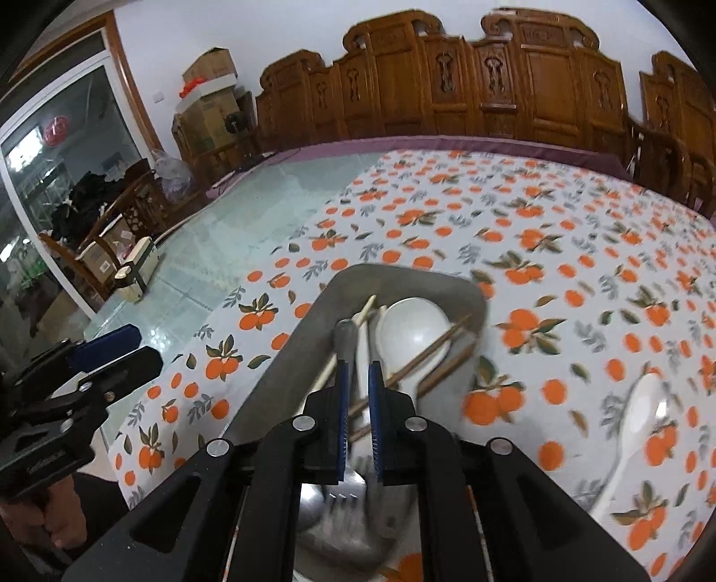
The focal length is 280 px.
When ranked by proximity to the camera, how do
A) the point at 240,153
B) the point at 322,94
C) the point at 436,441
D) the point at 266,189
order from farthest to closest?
the point at 240,153 → the point at 322,94 → the point at 266,189 → the point at 436,441

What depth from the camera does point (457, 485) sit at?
53 millimetres

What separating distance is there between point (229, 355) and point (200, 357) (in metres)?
0.046

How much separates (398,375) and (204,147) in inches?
78.23

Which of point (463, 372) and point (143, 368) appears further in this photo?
point (463, 372)

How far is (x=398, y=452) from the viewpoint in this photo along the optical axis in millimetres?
71

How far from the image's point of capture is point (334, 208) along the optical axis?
43.8 cm

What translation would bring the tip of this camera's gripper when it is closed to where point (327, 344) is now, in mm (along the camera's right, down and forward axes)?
(-25, -1, 99)

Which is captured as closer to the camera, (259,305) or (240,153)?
(259,305)

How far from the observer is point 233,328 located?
29.6 centimetres

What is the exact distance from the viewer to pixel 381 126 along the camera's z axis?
45.65 inches

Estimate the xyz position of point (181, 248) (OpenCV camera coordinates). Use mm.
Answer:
(-422, -130, 559)

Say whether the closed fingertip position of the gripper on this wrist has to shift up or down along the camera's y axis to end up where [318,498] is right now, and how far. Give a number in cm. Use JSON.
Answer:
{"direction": "down", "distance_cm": 9.6}

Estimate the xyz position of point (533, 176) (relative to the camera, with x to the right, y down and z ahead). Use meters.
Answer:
(0.314, -0.224, 0.378)

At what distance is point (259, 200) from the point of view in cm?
60.7

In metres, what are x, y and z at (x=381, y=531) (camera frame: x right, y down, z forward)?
(0.016, 0.144, 0.128)

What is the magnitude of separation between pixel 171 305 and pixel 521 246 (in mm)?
518

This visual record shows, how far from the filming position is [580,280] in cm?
21.3

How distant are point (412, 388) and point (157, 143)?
91.86 inches

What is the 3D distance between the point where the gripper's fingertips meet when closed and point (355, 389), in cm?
8.6

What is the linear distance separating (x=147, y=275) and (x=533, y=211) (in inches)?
29.19

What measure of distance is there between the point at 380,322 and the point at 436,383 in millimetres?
67

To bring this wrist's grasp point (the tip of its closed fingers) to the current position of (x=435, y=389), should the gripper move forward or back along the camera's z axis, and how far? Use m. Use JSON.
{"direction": "forward", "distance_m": 0.060}

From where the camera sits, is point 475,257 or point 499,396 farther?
point 475,257

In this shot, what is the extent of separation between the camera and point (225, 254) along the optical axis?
1.483 ft

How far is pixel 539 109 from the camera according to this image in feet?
2.336

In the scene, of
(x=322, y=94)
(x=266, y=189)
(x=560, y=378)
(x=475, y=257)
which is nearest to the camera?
(x=560, y=378)
